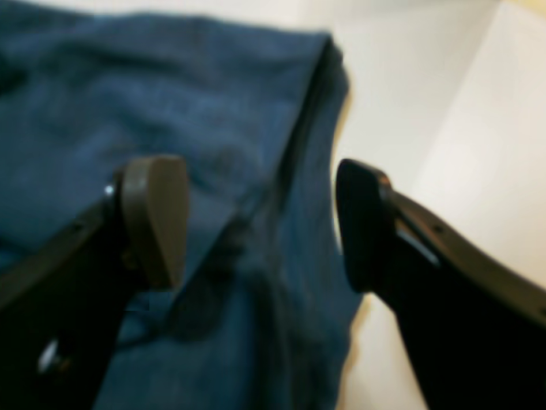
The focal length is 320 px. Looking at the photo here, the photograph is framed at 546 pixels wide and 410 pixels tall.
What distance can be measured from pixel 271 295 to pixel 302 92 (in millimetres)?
131

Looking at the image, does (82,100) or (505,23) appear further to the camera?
(505,23)

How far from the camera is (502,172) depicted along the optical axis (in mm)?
230

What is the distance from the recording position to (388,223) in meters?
0.082

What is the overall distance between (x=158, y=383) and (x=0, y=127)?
0.157m

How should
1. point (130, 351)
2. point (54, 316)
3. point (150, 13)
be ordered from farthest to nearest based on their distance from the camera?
point (150, 13), point (130, 351), point (54, 316)

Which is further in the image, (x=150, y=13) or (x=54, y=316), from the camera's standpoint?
(x=150, y=13)

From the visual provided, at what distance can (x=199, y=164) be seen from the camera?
18.0cm

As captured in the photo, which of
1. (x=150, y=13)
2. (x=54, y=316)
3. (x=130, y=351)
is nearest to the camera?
(x=54, y=316)

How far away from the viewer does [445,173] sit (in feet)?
0.717

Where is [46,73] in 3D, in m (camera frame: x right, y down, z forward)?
(-0.131, -0.076, 0.177)

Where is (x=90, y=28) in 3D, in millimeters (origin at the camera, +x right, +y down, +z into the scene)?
(-113, -109, 189)

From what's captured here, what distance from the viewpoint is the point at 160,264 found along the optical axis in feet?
0.286

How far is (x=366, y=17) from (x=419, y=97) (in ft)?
0.250

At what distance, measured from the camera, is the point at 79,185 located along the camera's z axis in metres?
0.164

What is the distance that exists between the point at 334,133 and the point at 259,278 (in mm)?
106

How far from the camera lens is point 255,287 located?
16.4 centimetres

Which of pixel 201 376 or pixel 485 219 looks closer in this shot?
pixel 201 376

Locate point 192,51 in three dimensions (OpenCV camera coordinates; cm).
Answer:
(-5.2, -10.0, 20.3)

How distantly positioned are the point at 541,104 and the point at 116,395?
35.2 centimetres

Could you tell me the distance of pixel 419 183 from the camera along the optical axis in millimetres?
211

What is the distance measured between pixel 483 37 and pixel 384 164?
16.1 centimetres

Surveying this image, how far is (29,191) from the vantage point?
0.155 meters
